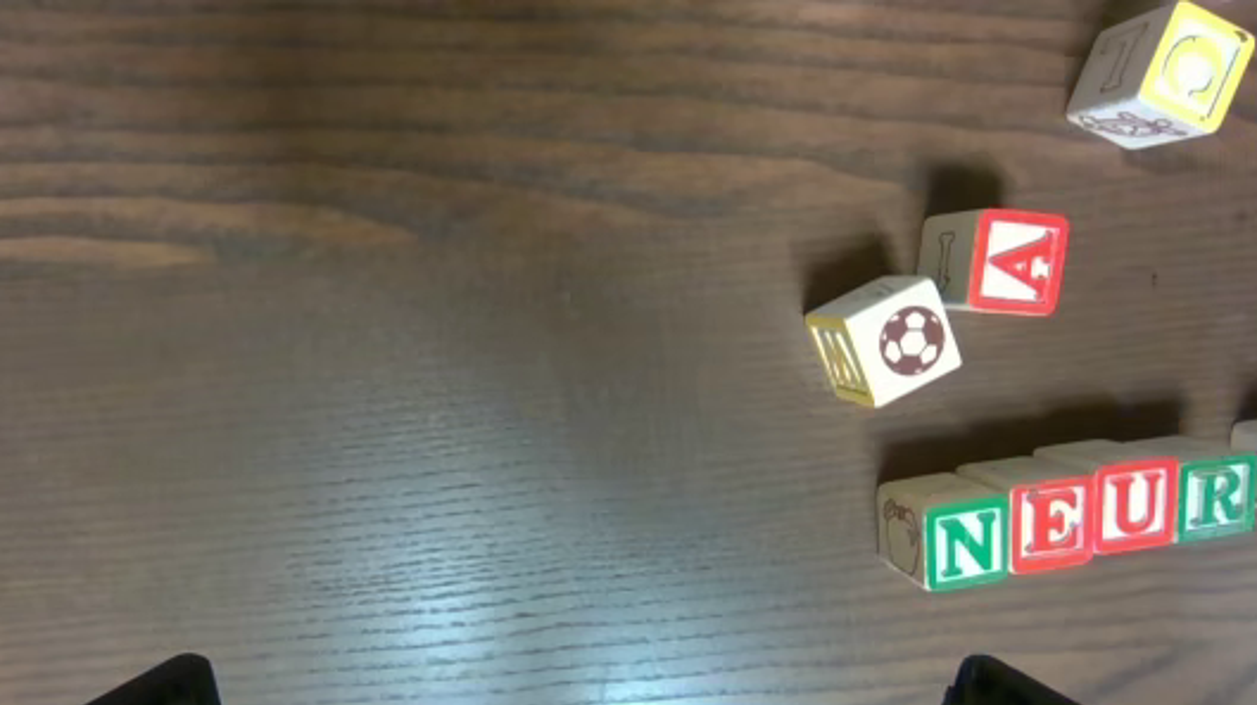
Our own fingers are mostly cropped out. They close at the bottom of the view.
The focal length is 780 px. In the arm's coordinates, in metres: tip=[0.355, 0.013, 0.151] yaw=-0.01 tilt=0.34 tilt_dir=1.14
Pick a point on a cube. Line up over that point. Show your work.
Cube: pixel (1165, 70)
Going straight down, the gripper lands at: (501, 460)
Gap right in the picture ≈ 0.194 m
Gap up in the picture ≈ 0.122 m
Picture right, in the arm's axes = (cos(yaw), sin(yaw)) = (cos(-0.01), sin(-0.01)) = (1.000, -0.010)
Picture up, in the arm's axes = (-sin(yaw), cos(yaw)) = (0.010, 1.000)
Move = gap right × picture right + gap up × picture up = 0.194 × (1.000, -0.010) + 0.122 × (0.010, 1.000) = (0.195, 0.120) m
Target = tip + move = (0.355, 0.013) + (0.195, 0.120) = (0.550, 0.133) m
Distance to move = √(0.195² + 0.120²) = 0.229 m
Already lined up (within 0.02 m)? 0.229 ≥ 0.02, so no
